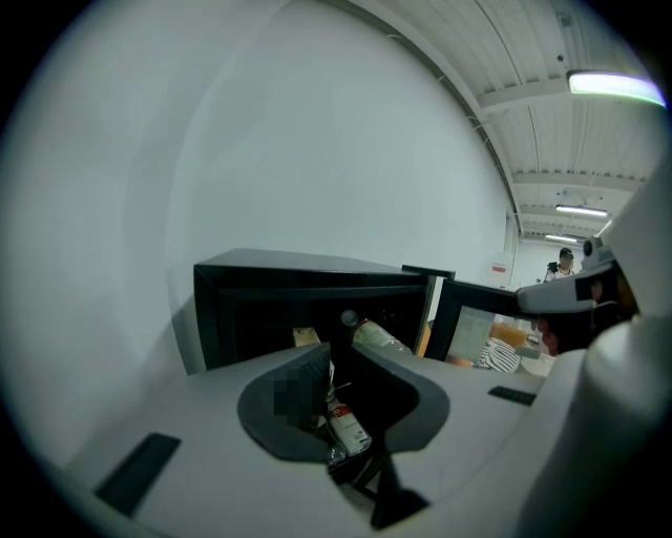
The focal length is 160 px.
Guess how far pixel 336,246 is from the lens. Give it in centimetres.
about 57.2 cm
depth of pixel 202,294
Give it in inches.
about 4.5 in
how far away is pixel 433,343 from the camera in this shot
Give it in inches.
about 10.7 in
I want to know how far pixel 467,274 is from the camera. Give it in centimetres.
about 129.7 cm
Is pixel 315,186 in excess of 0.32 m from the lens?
yes
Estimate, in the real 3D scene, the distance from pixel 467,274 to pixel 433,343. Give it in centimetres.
about 147.2 cm
